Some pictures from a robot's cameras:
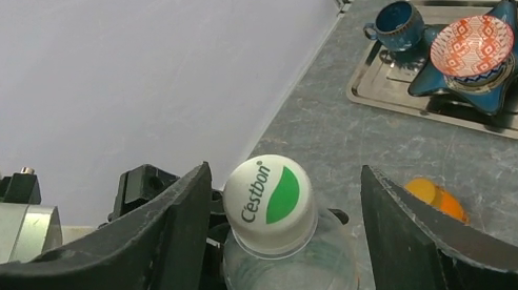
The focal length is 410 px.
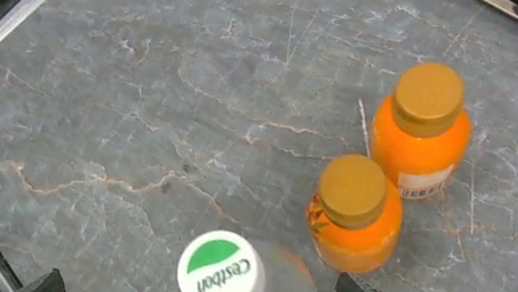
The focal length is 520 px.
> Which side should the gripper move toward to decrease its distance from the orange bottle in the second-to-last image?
Right
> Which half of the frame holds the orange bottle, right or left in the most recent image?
Right
